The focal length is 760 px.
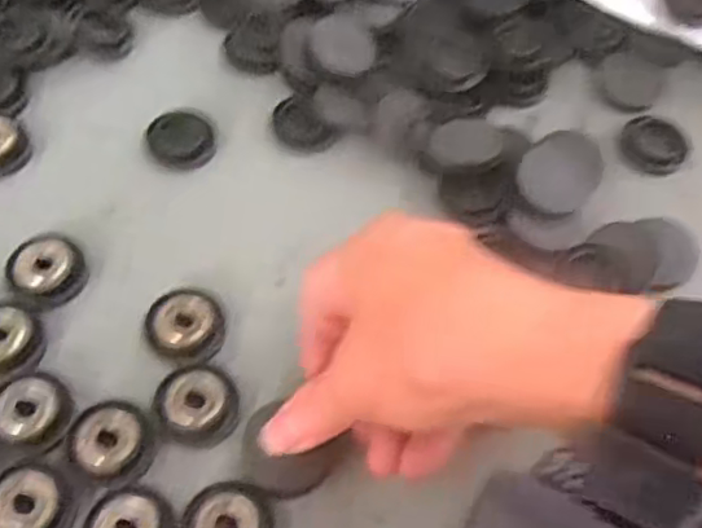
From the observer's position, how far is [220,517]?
265 mm

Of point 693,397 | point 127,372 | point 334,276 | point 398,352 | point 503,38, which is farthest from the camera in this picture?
point 503,38

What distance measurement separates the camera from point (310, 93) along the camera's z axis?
14.06 inches

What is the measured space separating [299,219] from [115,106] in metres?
0.109

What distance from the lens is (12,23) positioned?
1.239 feet

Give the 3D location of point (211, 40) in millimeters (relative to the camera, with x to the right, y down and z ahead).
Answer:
(-71, -115, 388)

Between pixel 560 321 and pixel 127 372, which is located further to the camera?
pixel 127 372

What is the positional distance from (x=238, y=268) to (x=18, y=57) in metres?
0.161

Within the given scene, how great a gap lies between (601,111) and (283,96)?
0.519 ft

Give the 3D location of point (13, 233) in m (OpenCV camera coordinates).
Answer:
(-0.146, -0.013, 0.328)

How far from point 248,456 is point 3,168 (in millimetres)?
181

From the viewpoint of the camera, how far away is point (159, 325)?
0.990 feet

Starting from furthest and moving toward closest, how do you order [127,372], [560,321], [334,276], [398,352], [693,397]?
[127,372], [334,276], [398,352], [560,321], [693,397]

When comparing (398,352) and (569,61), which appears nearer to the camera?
(398,352)

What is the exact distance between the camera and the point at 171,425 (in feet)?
0.922

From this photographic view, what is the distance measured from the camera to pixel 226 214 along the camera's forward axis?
34.1 centimetres

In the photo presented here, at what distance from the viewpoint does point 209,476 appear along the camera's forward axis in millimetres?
278

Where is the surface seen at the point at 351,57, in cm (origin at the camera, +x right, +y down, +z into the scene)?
(0.0, -10.0, 36.6)

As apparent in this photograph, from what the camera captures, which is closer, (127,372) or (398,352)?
(398,352)

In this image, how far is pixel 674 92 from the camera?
14.81 inches

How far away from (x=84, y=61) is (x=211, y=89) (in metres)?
0.066

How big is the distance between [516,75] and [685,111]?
0.085 metres

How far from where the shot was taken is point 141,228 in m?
0.334
